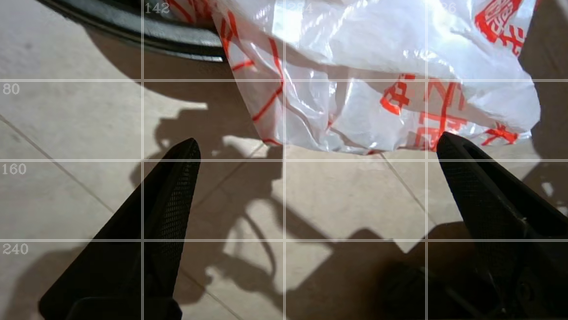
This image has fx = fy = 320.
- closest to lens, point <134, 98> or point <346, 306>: Point <134, 98>.
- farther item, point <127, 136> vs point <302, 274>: Point <302, 274>.
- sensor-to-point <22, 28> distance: 13 in.
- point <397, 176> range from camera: 18 in.
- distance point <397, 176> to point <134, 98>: 14 in.
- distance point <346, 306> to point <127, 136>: 16 in.
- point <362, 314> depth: 19 in.
